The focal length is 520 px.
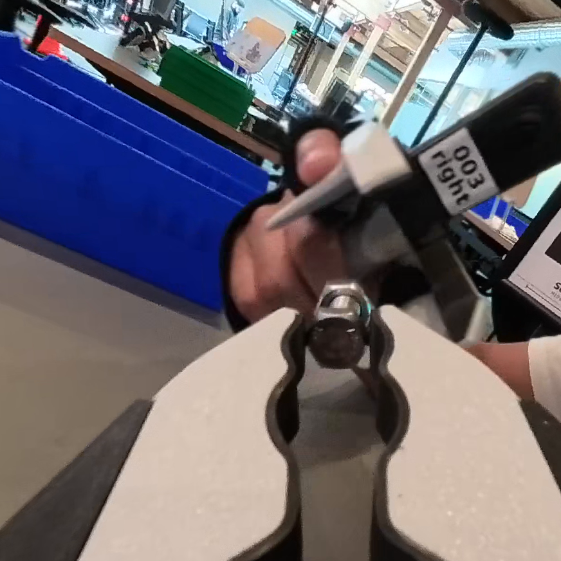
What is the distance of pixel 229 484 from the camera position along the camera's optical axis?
0.076 meters

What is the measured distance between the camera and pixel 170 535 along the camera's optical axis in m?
0.068

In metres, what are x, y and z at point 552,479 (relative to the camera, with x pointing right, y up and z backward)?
(0.041, -0.030, -0.071)

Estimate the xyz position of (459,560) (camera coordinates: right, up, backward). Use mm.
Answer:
(23, -36, -60)

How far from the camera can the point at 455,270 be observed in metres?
0.207

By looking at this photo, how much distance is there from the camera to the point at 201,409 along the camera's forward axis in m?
0.092

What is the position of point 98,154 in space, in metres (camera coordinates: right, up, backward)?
(-0.132, 0.088, -0.423)

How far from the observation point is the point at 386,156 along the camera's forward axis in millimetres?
171

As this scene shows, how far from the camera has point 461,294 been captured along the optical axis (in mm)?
189

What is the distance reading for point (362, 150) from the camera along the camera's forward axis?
0.175 meters

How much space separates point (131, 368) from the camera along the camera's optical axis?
1.150ft

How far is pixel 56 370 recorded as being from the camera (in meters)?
0.316
